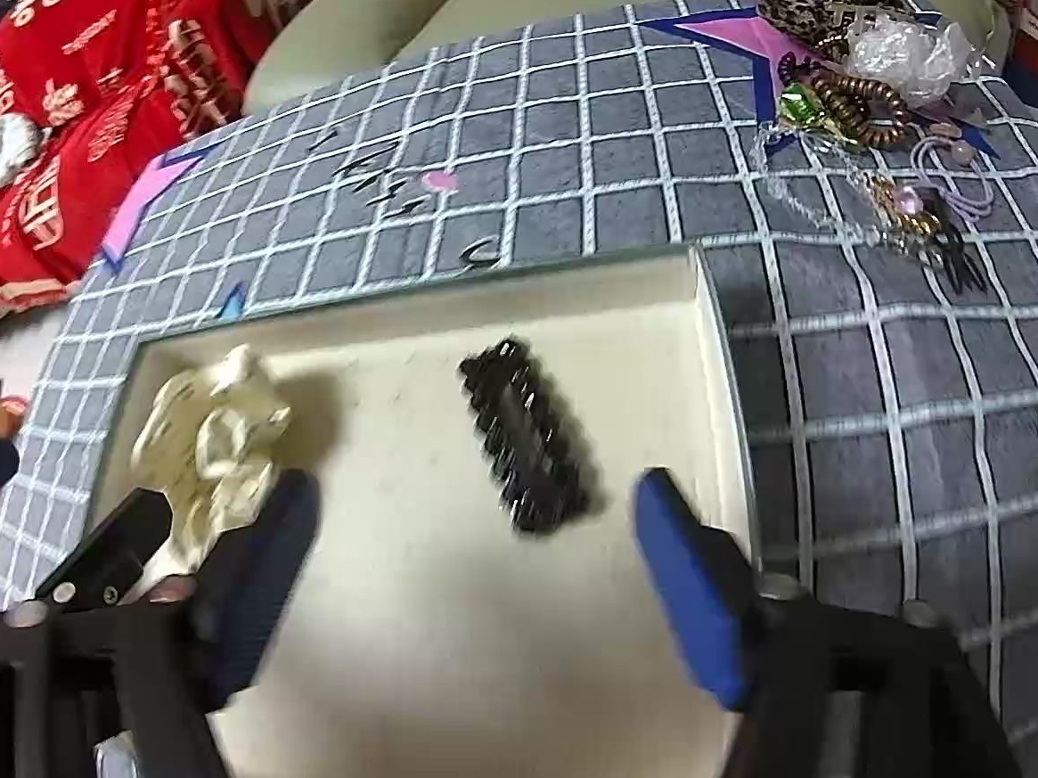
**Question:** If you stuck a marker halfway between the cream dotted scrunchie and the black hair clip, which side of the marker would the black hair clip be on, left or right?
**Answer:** right

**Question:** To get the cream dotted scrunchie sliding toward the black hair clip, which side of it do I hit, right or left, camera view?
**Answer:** left

